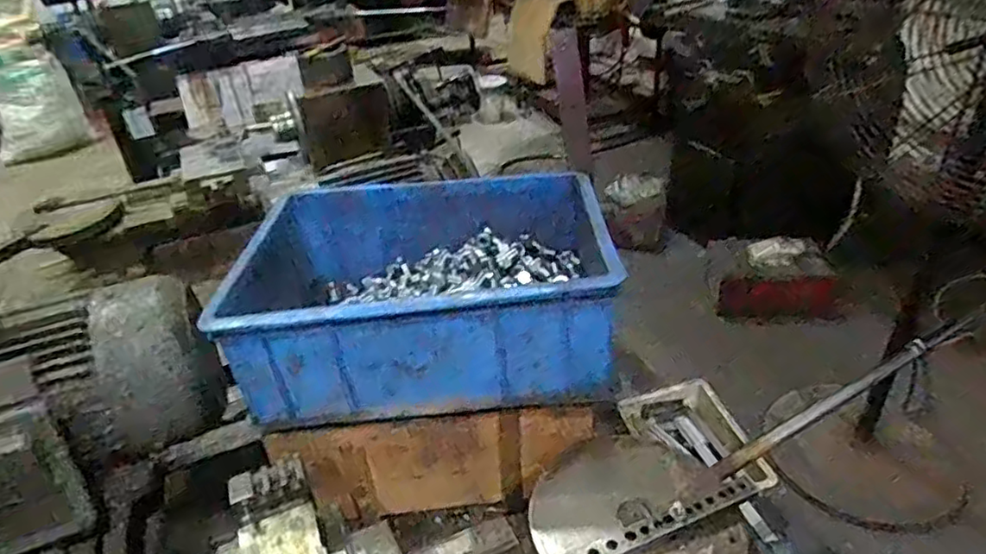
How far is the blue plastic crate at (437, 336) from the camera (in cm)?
73.4
